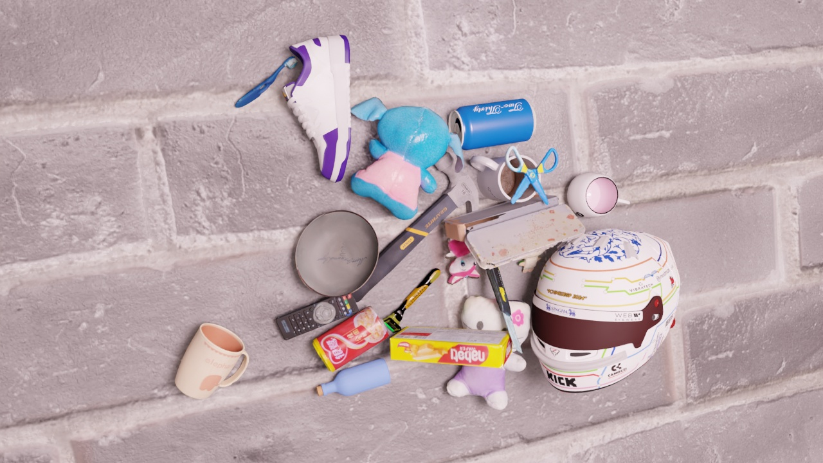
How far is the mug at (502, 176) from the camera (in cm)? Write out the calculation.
Edge pixels: (469, 163), (537, 163)
True size across the view ≈ 12.4 cm
Size in the image = 537 - 469 = 68 px
Focal length ≈ 590 px
Depth = focal length × true size / size in the image = 590 × 12.4 / 68 = 107.6 cm
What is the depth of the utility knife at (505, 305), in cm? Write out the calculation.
Edge pixels: (491, 268), (521, 353)
True size across the view ≈ 16.2 cm
Size in the image = √((521 - 491)² + (353 - 268)²) = 90 px
Depth = focal length × true size / size in the image = 590 × 16.2 / 90 = 106.2 cm
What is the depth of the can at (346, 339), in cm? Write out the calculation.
Edge pixels: (320, 358), (382, 319)
True size across the view ≈ 12.9 cm
Size in the image = √((382 - 320)² + (358 - 319)²) = 73 px
Depth = focal length × true size / size in the image = 590 × 12.9 / 73 = 104.3 cm
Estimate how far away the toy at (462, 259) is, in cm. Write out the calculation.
Edge pixels: (452, 239), (452, 284)
True size across the view ≈ 8.4 cm
Size in the image = 284 - 239 = 45 px
Depth = focal length × true size / size in the image = 590 × 8.4 / 45 = 110.1 cm
